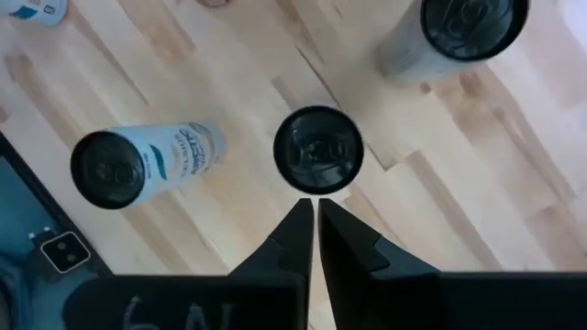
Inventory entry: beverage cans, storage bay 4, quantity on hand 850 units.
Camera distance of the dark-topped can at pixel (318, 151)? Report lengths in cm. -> around 18.0 cm
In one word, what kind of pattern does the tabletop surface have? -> Woodgrain
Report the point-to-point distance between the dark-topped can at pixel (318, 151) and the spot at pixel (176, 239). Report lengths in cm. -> around 27.2 cm
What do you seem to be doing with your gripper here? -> You seem to be lining up your gripper to pick up a can from the table.
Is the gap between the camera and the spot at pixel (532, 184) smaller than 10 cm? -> no
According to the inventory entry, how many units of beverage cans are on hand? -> There are 850 units of beverage cans on hand.
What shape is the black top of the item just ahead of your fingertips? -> Round, like a disc
